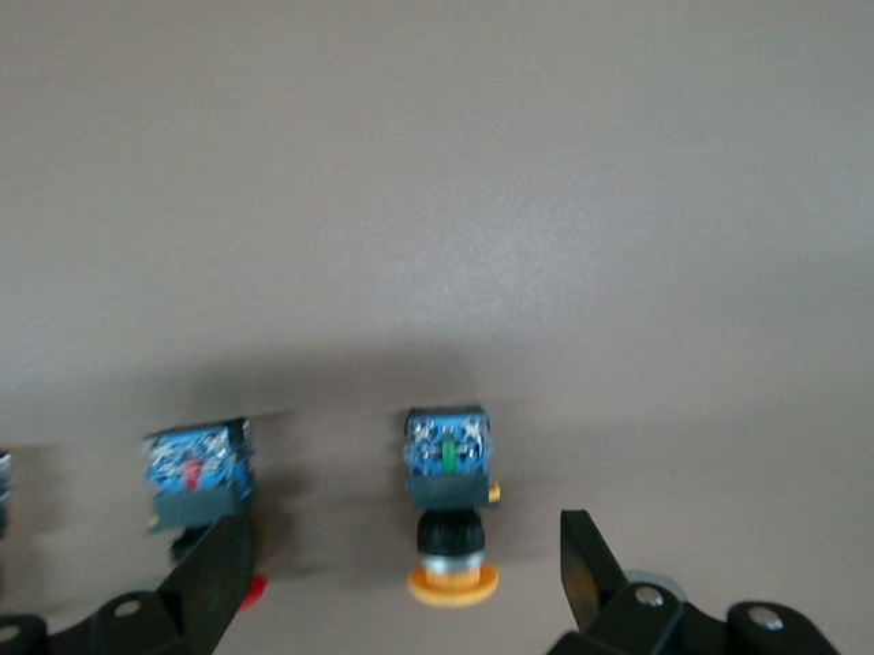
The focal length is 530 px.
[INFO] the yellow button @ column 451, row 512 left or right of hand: right
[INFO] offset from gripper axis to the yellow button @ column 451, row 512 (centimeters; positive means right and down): (1.6, 2.6)
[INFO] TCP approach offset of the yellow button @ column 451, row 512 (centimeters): 6.0
